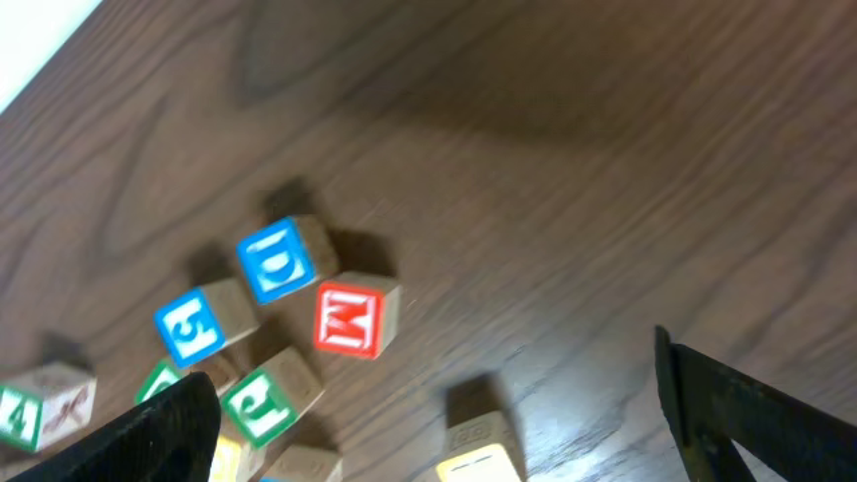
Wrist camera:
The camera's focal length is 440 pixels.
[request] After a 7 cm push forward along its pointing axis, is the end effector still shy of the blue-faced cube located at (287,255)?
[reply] yep
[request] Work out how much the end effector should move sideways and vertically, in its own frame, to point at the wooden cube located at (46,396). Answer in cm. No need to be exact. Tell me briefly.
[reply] It's 20 cm to the left and 10 cm down.
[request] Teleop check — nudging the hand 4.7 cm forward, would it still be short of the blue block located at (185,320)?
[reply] yep
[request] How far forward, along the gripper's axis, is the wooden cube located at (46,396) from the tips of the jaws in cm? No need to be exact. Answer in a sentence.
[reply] Projected onto the approach axis, the distance from the fingertips to the wooden cube located at (46,396) comes to 10 cm.
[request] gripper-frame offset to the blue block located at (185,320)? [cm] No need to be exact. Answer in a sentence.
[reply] Shift 11 cm to the left, 5 cm down and 10 cm forward.
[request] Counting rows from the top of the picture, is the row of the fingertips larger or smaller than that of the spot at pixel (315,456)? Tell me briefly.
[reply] The row number is smaller for the fingertips.
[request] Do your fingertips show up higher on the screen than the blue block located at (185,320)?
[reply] Nope.
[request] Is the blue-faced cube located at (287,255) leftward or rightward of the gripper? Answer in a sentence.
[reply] Relative to the gripper, the blue-faced cube located at (287,255) is on the left.
